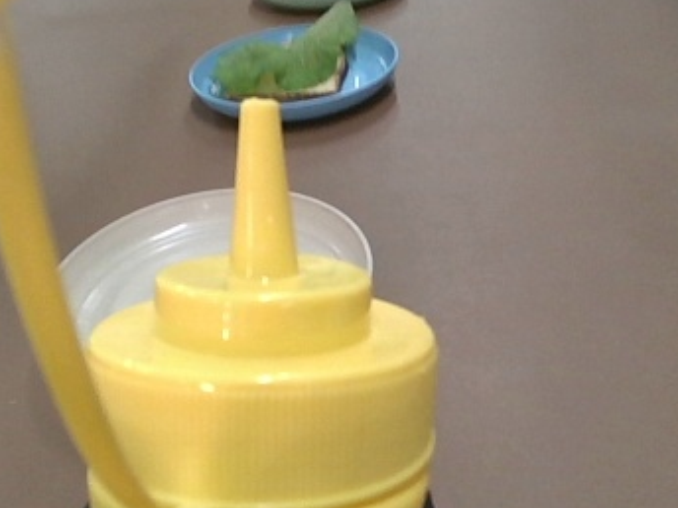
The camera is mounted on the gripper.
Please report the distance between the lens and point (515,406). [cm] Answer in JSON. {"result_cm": 38.3}
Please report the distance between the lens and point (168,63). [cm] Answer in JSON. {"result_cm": 81.6}
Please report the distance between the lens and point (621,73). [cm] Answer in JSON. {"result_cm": 69.0}
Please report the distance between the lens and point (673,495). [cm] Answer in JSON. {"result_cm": 33.4}
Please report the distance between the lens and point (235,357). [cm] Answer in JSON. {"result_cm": 10.5}
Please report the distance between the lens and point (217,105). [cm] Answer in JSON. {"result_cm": 67.4}
